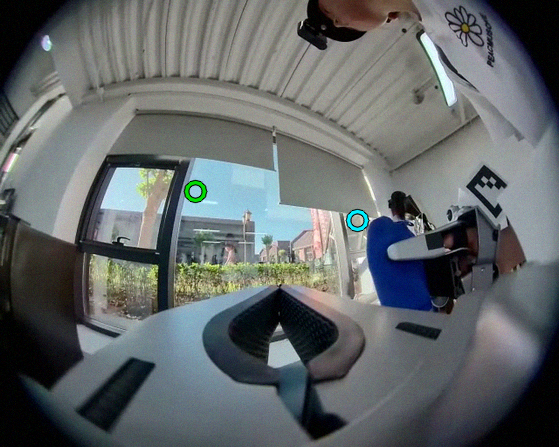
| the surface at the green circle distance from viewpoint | 39.6 in |
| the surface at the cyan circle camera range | 68.5 in |
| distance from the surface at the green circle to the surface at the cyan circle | 79.1 in |
